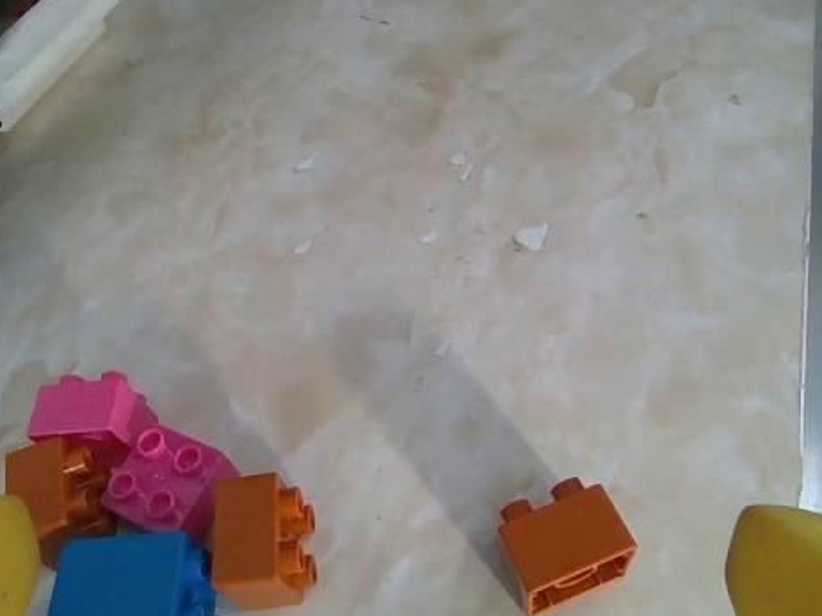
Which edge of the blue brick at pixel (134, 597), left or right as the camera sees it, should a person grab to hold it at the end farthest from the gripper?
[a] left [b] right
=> [a] left
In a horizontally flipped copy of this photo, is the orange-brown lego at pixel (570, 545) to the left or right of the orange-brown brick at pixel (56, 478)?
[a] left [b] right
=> [a] left
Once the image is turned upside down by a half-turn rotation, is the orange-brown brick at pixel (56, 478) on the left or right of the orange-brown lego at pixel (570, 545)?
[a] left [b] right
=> [b] right
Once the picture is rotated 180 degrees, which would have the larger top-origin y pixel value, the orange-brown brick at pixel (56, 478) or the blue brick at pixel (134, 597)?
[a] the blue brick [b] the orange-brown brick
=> [b] the orange-brown brick
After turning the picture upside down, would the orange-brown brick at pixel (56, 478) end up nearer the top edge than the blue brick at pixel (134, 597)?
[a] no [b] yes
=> [a] no
